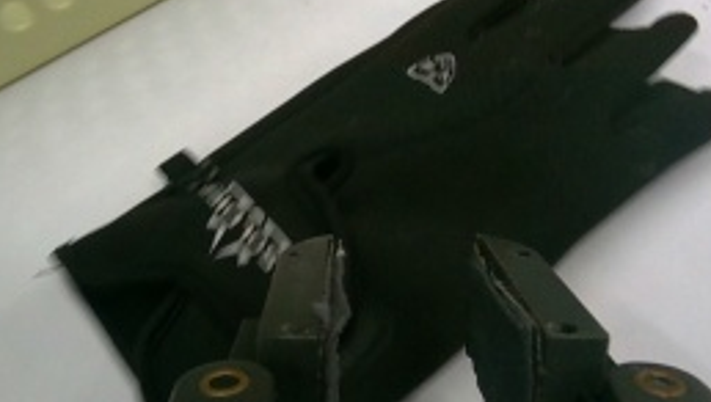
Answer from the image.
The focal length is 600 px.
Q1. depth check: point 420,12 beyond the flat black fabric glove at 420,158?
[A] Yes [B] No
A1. [A]

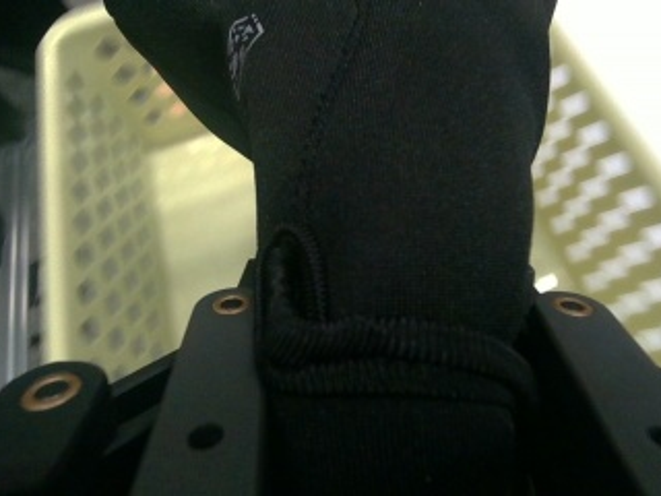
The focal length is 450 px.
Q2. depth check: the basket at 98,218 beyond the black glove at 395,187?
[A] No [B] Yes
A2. [B]

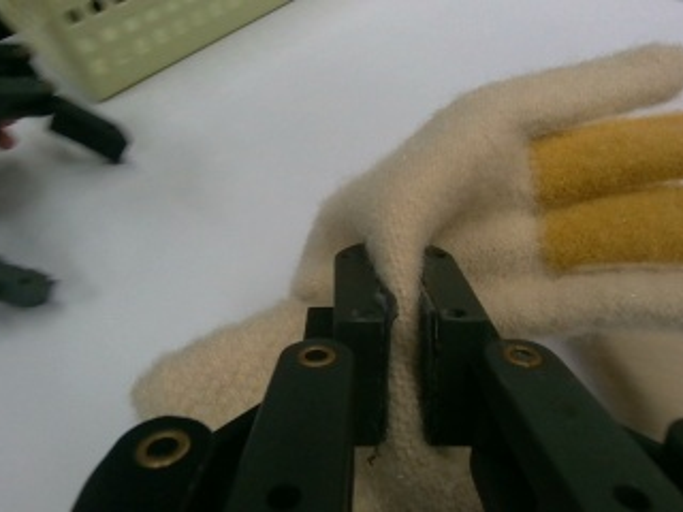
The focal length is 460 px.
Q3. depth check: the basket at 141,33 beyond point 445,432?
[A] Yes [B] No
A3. [A]

